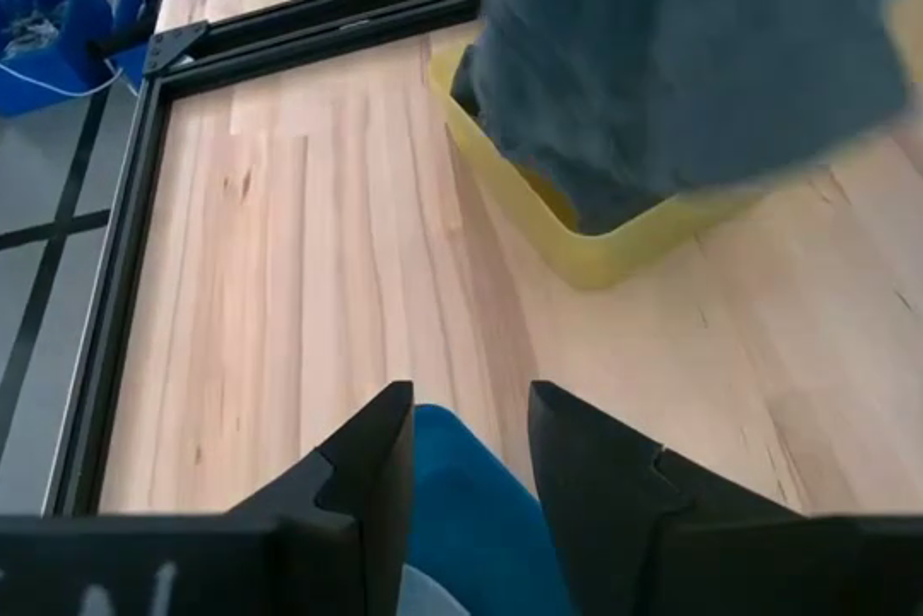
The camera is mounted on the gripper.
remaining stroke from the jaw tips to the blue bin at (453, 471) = 15.6 cm
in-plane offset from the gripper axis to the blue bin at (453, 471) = right by 0.6 cm, down by 12.7 cm
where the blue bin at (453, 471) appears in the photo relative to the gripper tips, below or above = below
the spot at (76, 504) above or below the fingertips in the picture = below
